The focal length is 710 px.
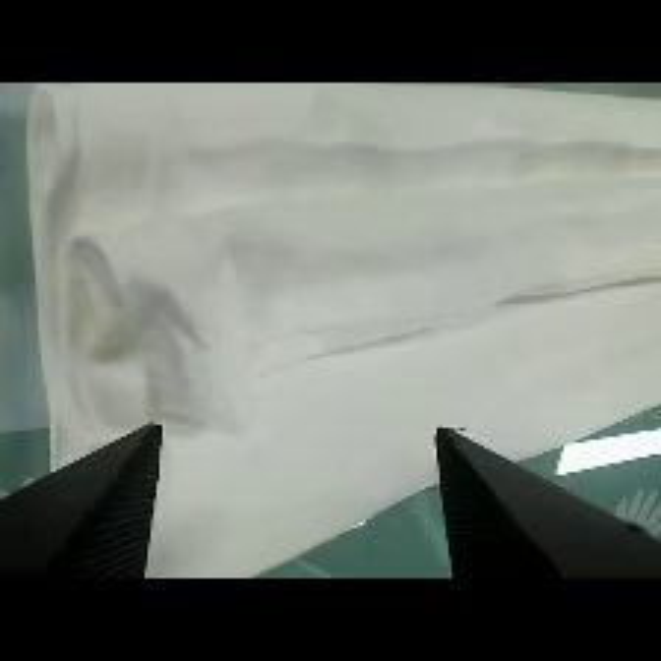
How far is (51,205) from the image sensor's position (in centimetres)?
17.2

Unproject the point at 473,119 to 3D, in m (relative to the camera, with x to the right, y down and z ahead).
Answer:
(0.058, -0.078, 0.247)

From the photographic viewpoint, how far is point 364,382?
25.7 cm

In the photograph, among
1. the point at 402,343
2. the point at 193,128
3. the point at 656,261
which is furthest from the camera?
the point at 656,261

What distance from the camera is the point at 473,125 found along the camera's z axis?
24.8cm

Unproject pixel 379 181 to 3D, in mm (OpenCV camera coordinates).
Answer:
(23, -52, 231)

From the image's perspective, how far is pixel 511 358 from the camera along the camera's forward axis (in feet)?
1.006

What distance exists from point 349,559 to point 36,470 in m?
0.140

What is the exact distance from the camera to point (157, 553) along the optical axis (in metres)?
0.226

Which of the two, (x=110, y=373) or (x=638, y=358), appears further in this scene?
(x=638, y=358)

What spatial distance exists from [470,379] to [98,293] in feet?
0.542

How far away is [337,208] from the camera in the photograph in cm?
22.4

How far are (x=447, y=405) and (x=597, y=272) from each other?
0.102 metres

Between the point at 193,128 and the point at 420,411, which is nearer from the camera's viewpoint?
the point at 193,128

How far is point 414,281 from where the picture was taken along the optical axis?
0.256 metres

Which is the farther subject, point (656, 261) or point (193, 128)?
point (656, 261)

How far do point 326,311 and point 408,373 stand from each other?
0.172 ft

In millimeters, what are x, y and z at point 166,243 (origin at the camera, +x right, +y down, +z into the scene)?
(-38, -27, 193)

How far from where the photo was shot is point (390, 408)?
27.0cm

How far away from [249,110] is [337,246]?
5.4cm

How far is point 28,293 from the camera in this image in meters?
0.176

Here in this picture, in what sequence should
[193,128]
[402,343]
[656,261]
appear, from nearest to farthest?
1. [193,128]
2. [402,343]
3. [656,261]

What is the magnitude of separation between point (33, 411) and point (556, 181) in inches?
8.48
